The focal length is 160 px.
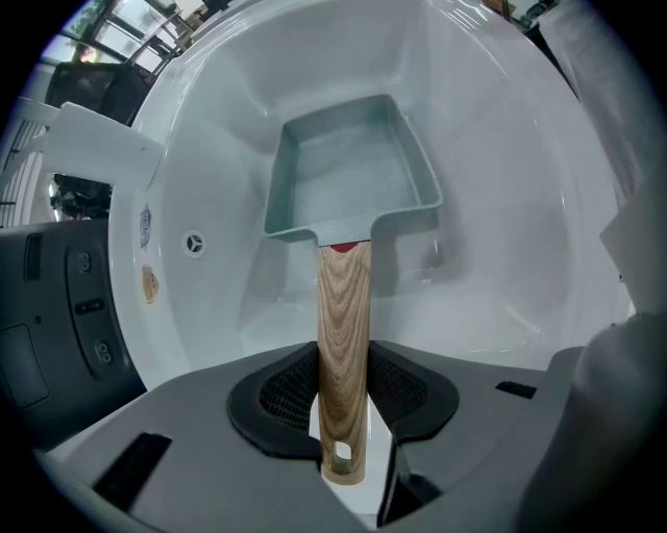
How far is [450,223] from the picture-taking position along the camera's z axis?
142 mm

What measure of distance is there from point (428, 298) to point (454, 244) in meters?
0.06

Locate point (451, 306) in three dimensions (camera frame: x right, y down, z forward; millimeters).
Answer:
(108, 38, 128)

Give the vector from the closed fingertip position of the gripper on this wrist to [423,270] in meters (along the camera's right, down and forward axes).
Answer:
(0.076, -0.050, 0.033)

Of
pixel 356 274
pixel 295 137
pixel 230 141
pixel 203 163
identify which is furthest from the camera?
pixel 295 137

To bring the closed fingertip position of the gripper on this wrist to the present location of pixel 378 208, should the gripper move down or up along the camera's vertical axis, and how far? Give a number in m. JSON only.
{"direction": "up", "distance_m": 0.112}

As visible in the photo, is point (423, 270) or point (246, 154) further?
point (246, 154)

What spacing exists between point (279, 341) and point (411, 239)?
16.5cm

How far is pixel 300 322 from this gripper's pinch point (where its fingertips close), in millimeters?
60

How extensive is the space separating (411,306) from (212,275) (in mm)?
198

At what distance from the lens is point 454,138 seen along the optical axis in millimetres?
148

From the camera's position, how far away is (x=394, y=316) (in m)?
0.14

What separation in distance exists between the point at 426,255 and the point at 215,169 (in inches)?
9.84

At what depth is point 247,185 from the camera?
0.18 meters

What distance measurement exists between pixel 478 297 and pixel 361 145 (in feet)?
0.74

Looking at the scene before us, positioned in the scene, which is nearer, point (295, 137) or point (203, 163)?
point (203, 163)

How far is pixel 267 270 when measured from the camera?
19.6 cm

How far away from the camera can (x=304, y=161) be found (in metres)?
0.20

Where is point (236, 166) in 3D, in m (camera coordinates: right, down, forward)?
(-0.131, -0.130, 0.163)

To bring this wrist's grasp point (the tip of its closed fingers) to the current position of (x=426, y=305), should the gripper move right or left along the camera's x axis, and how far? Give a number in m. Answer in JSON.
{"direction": "right", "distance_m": 0.076}

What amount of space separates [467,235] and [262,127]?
32.5 cm

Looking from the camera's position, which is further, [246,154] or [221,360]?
[246,154]

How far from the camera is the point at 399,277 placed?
148 millimetres

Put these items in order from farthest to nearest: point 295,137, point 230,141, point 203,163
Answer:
point 295,137 > point 230,141 > point 203,163

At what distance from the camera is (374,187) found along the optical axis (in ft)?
0.52

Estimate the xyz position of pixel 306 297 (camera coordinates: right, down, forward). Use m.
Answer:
(-0.034, 0.034, 0.168)

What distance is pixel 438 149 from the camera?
0.507 ft
